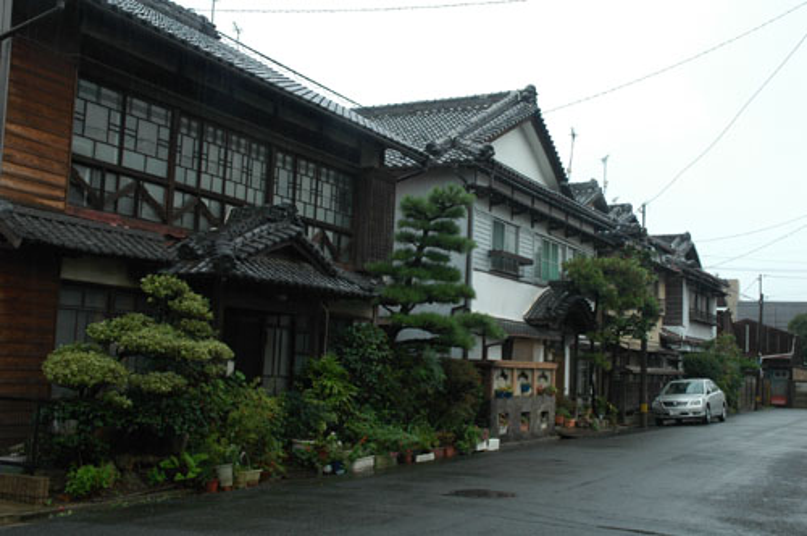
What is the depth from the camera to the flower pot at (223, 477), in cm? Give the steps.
Edges: (225, 463), (225, 489)
Physical size across the line of sight ~ 37.7 cm
Size in pixels = 489 - 463 = 26 px
Focal length ~ 820 px
Depth = focal length * physical size / size in pixels = 820 * 37.7 / 26 = 1189.0 cm
